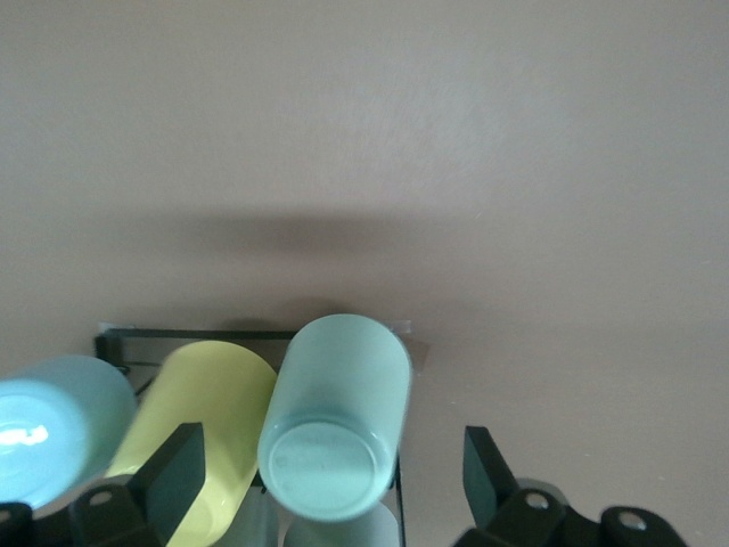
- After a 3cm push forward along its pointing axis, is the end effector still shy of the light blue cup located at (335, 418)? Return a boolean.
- false
